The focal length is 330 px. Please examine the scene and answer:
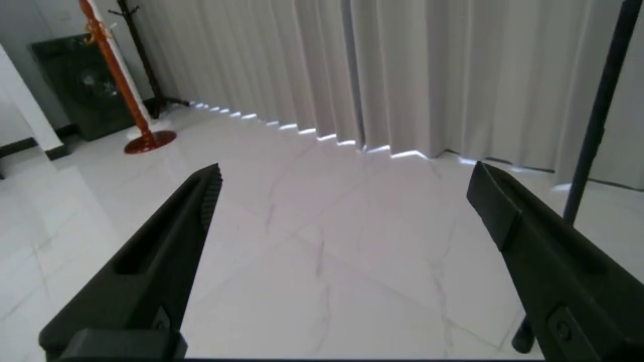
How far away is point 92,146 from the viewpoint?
270.8 centimetres

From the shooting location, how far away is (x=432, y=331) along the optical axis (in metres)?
0.888

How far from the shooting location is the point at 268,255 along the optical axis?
1.234m

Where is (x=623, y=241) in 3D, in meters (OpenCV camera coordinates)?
(0.962, 0.183, 1.026)

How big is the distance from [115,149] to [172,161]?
77.2 centimetres

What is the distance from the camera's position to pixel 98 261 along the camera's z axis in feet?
4.463

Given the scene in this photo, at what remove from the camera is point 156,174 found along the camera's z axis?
2.023m

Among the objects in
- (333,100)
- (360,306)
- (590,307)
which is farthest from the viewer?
(333,100)

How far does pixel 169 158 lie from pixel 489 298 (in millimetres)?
2035

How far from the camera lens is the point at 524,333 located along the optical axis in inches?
31.80

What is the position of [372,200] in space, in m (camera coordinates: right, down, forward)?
(0.229, 0.073, 1.419)

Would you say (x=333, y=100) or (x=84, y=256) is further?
(x=333, y=100)

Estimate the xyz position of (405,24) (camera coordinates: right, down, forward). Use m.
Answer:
(0.371, -0.697, 1.415)

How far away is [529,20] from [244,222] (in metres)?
1.349

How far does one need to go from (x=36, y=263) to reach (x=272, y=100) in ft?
5.119

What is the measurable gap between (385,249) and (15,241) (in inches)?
72.50

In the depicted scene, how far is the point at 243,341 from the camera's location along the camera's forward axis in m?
0.945

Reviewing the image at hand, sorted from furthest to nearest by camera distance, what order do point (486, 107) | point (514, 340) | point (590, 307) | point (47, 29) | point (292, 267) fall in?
point (47, 29)
point (486, 107)
point (292, 267)
point (514, 340)
point (590, 307)

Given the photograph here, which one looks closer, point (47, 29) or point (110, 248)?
point (110, 248)

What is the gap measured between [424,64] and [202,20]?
5.542 feet

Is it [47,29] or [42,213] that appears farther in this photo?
[47,29]

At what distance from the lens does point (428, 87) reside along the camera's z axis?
1.468 meters

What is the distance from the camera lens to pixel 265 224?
4.591ft
